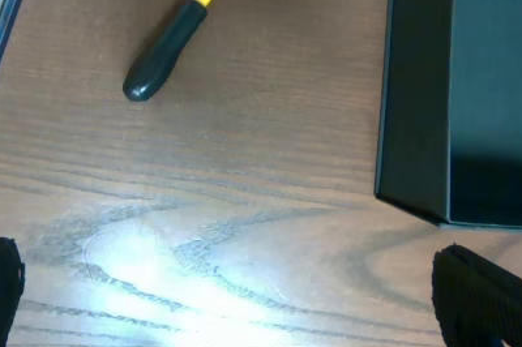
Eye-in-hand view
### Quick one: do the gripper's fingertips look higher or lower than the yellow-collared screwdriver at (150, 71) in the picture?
In the picture, the gripper's fingertips appear lower than the yellow-collared screwdriver at (150, 71).

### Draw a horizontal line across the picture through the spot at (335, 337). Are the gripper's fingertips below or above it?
In the picture, the gripper's fingertips are above the spot at (335, 337).

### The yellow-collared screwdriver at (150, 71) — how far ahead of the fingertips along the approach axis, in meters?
Something like 0.184 m.

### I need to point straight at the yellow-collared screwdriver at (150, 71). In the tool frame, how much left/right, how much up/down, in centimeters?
Move the gripper 5.0 cm left and 2.1 cm down.

